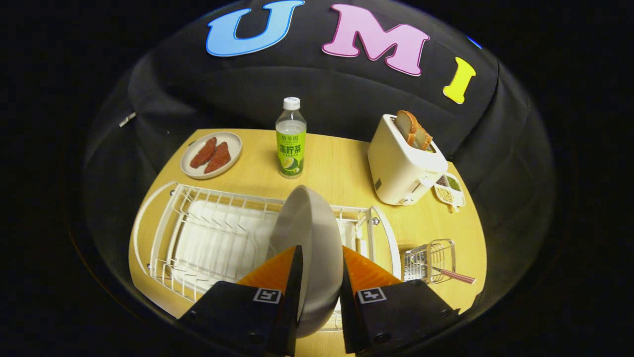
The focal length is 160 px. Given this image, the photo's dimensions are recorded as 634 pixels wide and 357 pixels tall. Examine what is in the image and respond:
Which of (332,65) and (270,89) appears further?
(270,89)

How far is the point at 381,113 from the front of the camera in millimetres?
516

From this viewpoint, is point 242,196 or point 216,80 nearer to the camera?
point 242,196

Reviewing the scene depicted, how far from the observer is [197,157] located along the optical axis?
1.186ft

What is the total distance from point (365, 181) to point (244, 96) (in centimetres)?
51.0

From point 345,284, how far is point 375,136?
16.85 inches

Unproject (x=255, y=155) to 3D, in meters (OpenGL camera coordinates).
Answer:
(-0.184, 0.093, -0.420)

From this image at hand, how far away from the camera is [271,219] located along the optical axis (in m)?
0.294

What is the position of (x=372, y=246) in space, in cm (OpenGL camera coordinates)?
(7.8, -10.8, -22.6)

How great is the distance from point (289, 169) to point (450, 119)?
29.59 inches

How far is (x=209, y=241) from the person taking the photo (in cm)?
24.0

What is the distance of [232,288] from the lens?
61 mm

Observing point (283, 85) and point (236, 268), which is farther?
point (283, 85)

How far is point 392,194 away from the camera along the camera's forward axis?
337 millimetres

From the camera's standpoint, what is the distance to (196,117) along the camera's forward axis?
0.477 m

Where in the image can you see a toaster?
(403, 160)

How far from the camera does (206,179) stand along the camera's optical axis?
34.1 cm

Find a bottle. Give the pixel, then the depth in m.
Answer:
[291, 139], 0.289 m

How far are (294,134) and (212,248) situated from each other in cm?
29.3
